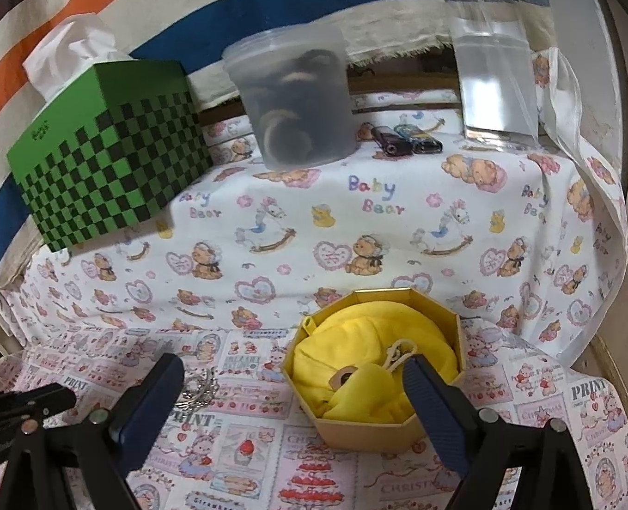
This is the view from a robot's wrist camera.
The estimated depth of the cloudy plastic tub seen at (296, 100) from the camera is 6.8 inches.
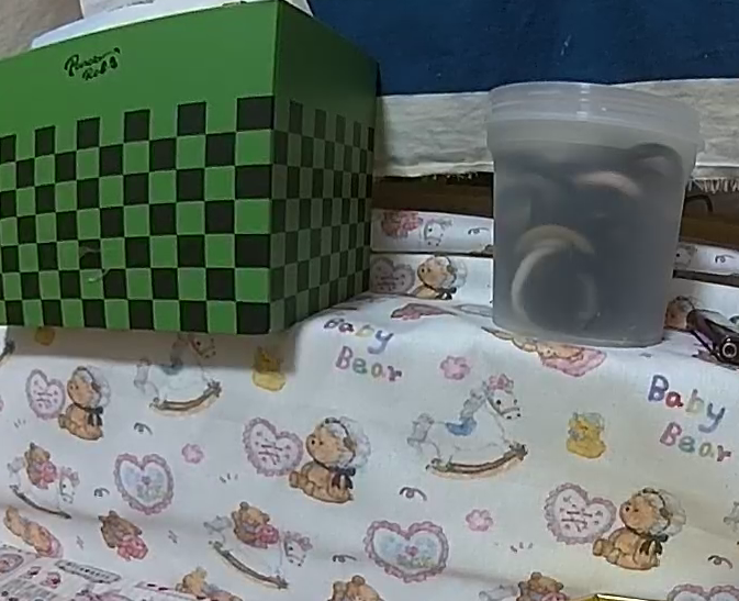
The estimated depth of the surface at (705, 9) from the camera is 10.8 inches.
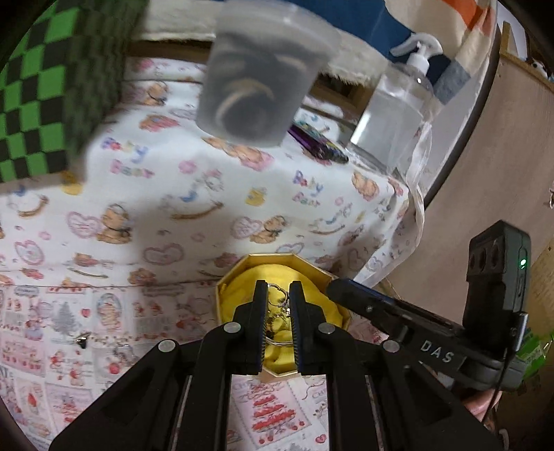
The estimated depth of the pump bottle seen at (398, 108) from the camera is 7.4 inches.
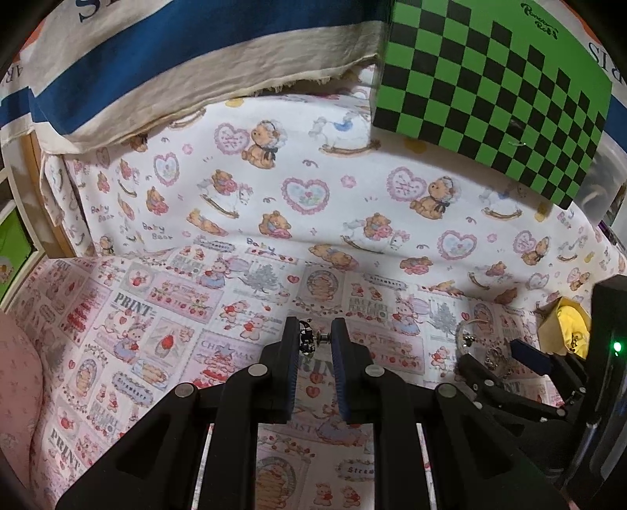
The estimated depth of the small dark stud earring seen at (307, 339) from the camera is 4.8 inches.
